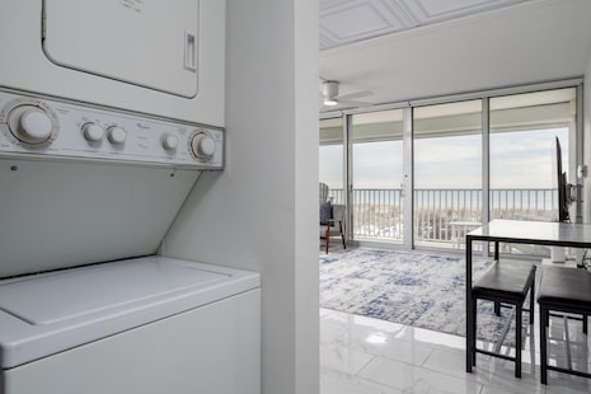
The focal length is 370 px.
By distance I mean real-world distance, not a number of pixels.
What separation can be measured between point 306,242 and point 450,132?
522 cm

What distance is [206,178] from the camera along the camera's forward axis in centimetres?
122

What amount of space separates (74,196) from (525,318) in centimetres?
322

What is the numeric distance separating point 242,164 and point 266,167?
0.09m

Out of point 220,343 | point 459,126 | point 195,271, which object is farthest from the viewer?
point 459,126

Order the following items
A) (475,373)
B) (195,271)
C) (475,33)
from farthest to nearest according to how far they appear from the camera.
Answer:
(475,33) > (475,373) > (195,271)

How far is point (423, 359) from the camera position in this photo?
2.28m

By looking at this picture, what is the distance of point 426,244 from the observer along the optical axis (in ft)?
19.3

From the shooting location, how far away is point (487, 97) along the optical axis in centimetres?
509

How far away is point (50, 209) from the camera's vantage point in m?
0.99

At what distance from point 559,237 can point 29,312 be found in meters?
2.40

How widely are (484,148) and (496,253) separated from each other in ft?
8.61

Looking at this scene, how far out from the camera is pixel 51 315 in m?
0.71

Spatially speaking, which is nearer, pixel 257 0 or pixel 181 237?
pixel 257 0

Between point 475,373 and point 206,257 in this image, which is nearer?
point 206,257

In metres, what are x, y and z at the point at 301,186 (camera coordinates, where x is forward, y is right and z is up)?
(1.06, 0.02, 0.03)

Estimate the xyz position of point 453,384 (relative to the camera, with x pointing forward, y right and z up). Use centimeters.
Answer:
(199, 83, -99)

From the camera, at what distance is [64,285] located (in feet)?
3.10

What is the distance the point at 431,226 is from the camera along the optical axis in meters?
6.36

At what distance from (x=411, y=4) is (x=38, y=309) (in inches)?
107

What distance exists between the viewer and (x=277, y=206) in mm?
1051

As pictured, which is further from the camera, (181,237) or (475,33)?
(475,33)

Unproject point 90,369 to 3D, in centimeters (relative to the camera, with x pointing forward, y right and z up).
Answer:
(68, -37, -31)
